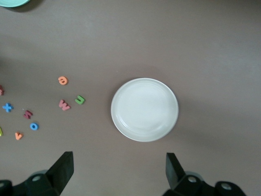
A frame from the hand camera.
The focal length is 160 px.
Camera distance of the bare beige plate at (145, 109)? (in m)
0.489 m
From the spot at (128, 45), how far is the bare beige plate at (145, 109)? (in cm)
19.7 cm
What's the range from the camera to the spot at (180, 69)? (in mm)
460 mm
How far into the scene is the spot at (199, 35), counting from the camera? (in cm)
43.6 cm
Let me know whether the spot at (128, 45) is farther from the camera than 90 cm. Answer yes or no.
No
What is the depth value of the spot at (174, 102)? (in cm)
46.1 cm
